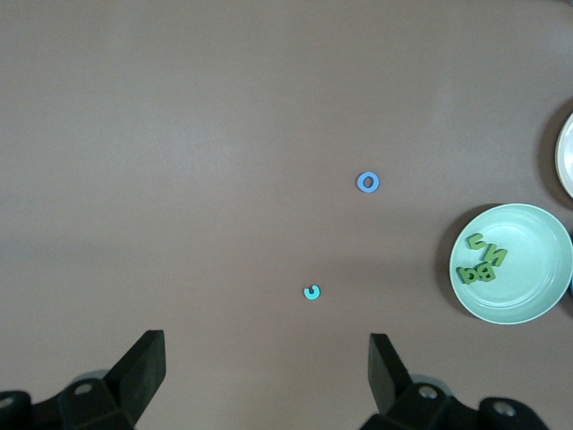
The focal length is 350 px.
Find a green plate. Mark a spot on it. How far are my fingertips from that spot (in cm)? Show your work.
Where the fingertips would meet: pixel (267, 350), depth ~ 16.4 cm
Green plate: pixel (534, 273), depth ~ 56.9 cm
Ahead = object depth - fingertip depth = 56.9 - 16.4 = 40.5 cm
Right of the fingertips ~ 41.5 cm
Down from the fingertips ~ 2.9 cm
Total distance = sqrt(ahead**2 + right**2 + down**2) = sqrt(40.5**2 + 41.5**2 + 2.9**2) = 58.1 cm
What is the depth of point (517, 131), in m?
0.55
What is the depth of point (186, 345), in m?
0.60
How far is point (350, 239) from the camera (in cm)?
57.3
